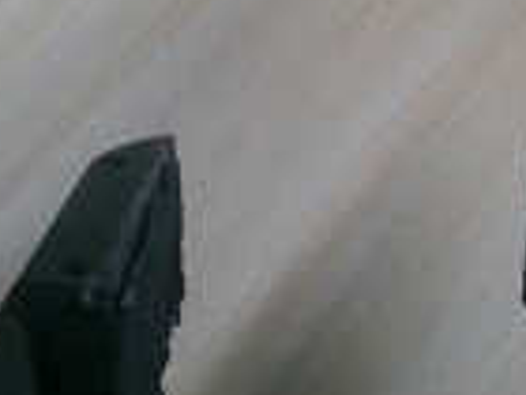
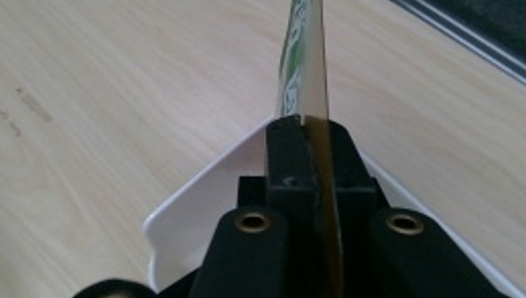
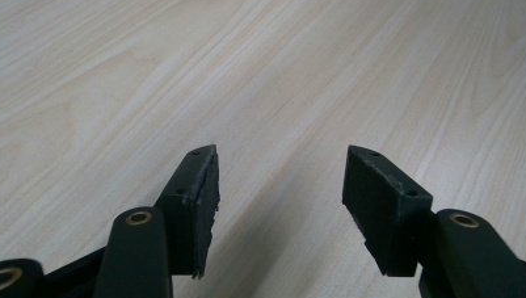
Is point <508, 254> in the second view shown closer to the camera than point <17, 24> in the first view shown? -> no
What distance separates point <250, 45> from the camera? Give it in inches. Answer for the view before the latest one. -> approximately 16.1 inches
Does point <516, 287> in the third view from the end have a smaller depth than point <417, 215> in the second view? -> no
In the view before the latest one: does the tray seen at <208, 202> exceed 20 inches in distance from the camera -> no
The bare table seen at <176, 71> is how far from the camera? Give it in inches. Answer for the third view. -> approximately 6.5 inches
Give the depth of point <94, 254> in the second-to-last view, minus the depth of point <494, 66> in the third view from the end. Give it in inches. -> 6.9 inches
